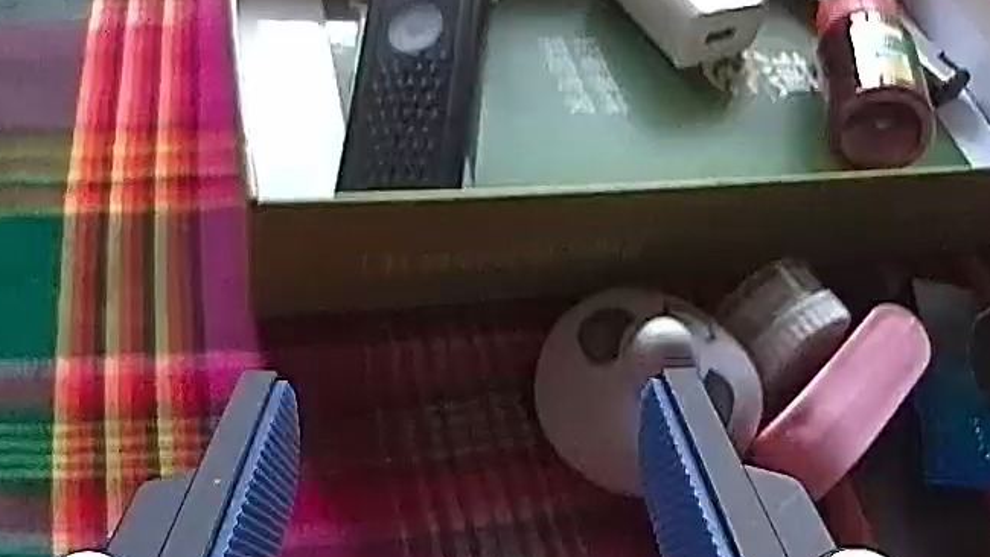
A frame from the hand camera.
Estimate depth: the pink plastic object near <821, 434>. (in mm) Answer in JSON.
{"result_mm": 163}
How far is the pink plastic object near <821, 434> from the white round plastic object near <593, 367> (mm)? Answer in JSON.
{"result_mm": 46}
